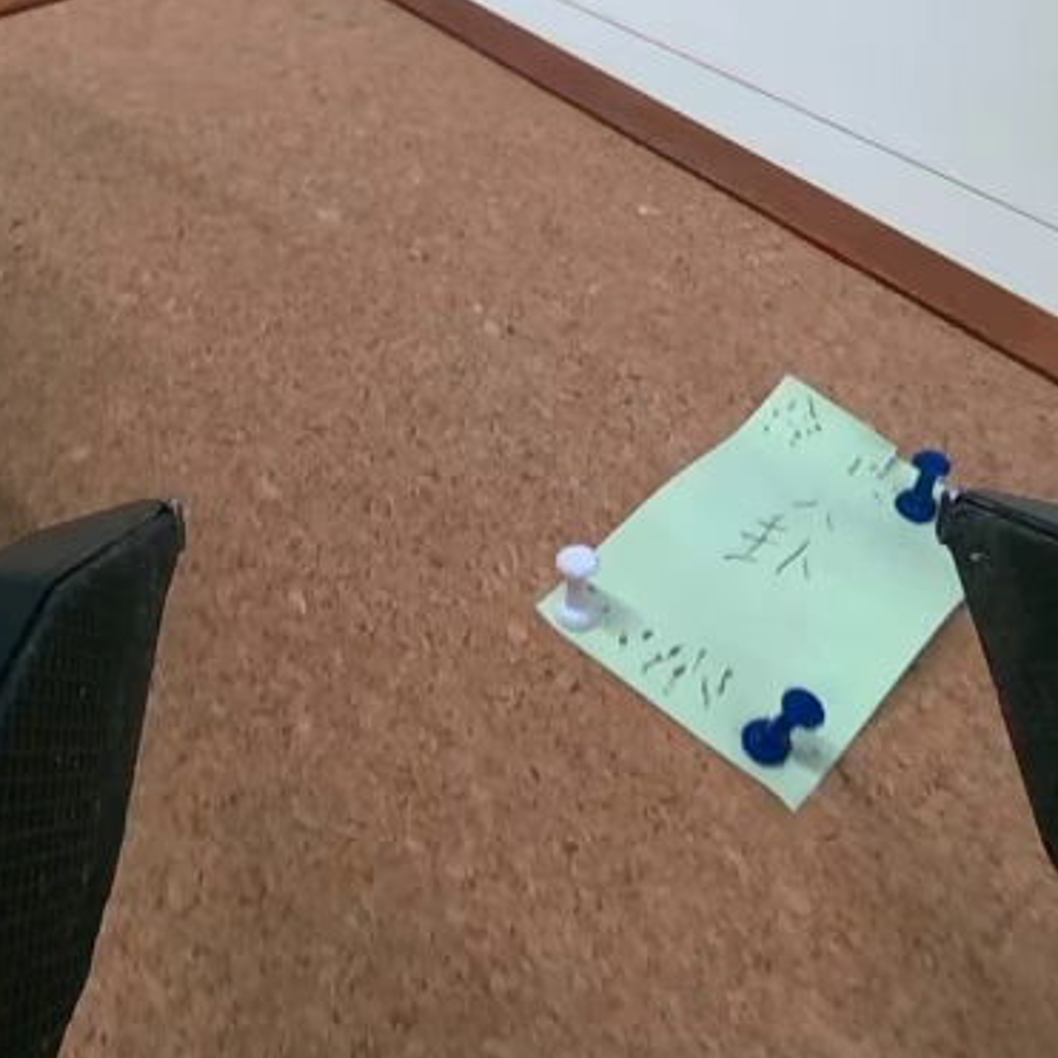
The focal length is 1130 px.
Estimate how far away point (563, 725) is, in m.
0.169
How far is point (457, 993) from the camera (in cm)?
14.1
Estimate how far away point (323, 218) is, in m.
0.259
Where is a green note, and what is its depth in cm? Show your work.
Position in the image: (762, 588)
Edges: (662, 489), (900, 675)
Apparent size = sqrt((900 - 662)^2 + (675 - 489)^2) = 302 px
Physical size: about 4.9 cm
Depth = focal length * physical size / apparent size = 1130 * 4.9 / 302 = 18.3 cm
